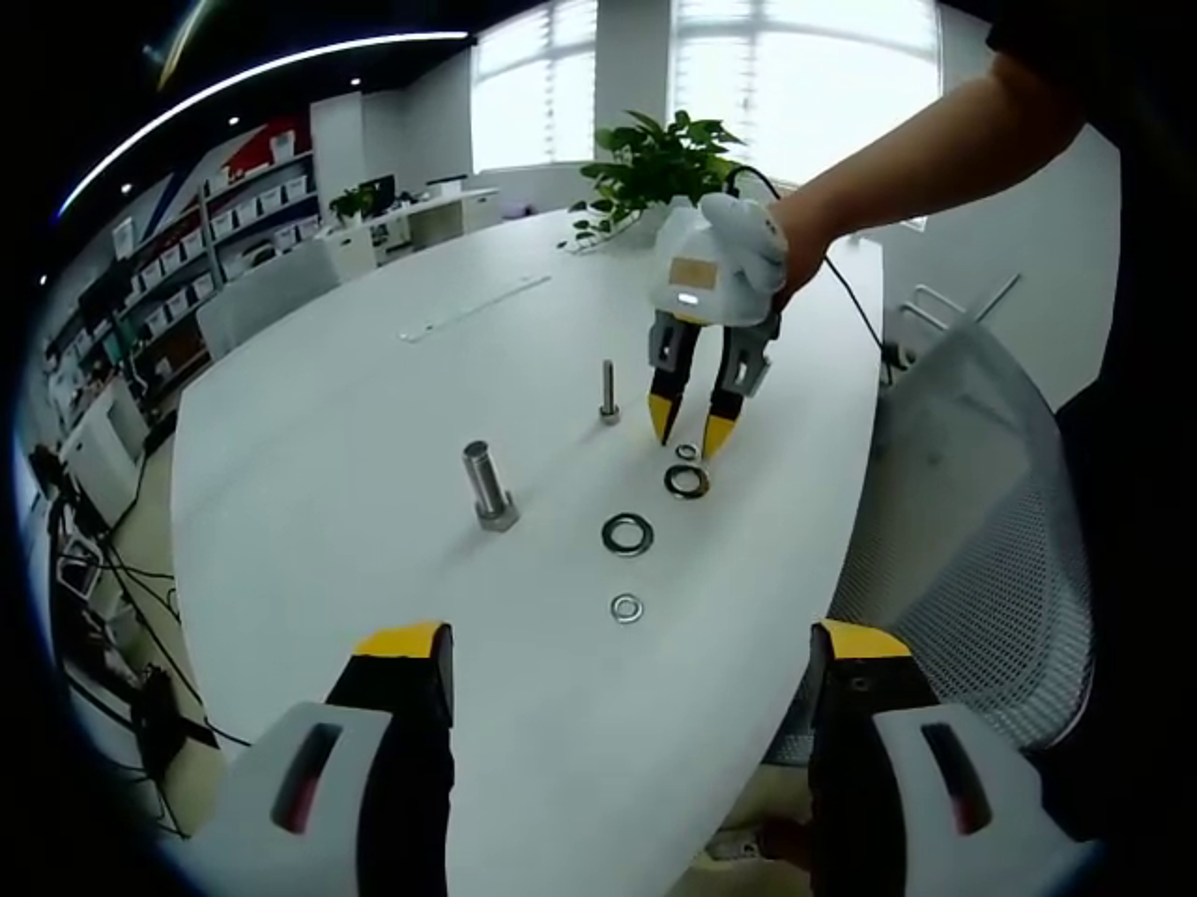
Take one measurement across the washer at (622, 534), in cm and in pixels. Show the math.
True span ≈ 3.5 cm
Endpoints: (603, 534), (653, 534)
Span in the image = 653 - 603 = 50 px
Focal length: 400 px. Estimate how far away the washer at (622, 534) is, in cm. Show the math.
Distance = focal length * true span / span in the image = 400 * 3.5 / 50 = 28.0 cm
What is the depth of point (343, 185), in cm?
254.1
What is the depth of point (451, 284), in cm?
66.5
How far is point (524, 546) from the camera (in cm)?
26.2
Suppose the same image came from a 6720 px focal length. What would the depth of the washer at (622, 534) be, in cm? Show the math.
Distance = focal length * true span / span in the image = 6720 * 3.5 / 50 = 470.4 cm
